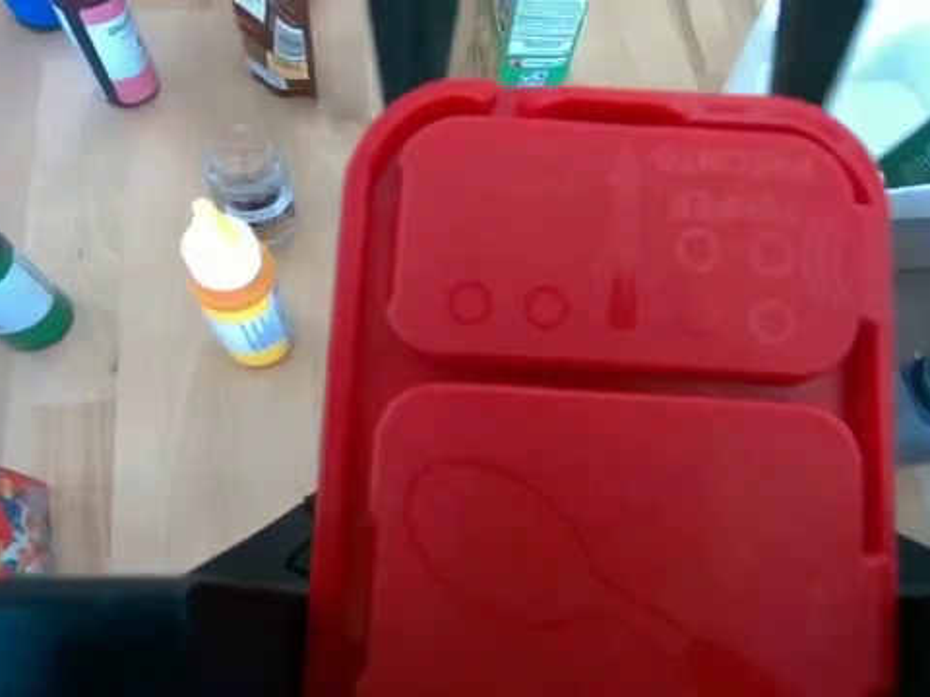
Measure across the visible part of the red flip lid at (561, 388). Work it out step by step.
Real size ≈ 4.7 cm
Opposite edges: (328, 388), (890, 388)
Apparent size = 890 - 328 = 562 px
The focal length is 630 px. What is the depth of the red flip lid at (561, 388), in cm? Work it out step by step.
Distance from the camera = focal length · real size / apparent size = 630 · 4.7 / 562 = 5.3 cm
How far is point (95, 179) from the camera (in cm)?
34.7
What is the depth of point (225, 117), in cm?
37.6
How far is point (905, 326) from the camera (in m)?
0.402
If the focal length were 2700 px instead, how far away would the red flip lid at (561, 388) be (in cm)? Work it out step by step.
Distance from the camera = focal length · real size / apparent size = 2700 · 4.7 / 562 = 22.6 cm
